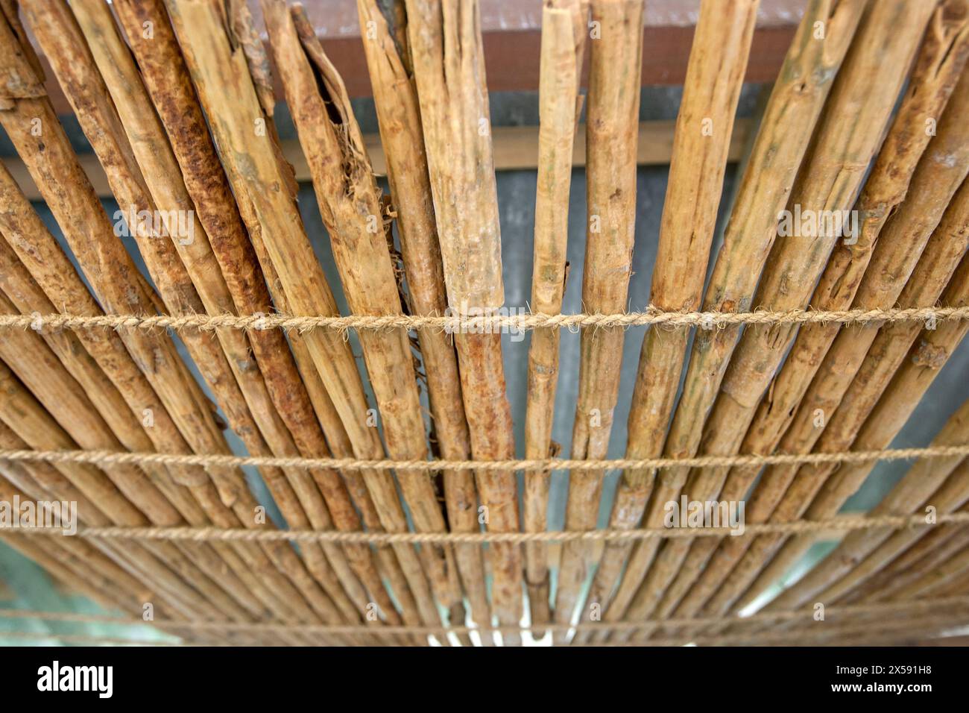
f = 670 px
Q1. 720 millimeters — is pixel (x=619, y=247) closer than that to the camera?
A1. Yes.

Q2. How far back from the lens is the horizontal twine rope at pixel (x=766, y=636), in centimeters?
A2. 55.5 centimeters.

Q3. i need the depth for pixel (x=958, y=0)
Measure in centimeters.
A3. 24.9 centimeters.

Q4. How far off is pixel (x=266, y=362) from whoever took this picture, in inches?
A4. 13.7 inches.

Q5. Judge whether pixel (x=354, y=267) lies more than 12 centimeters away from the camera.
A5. Yes.

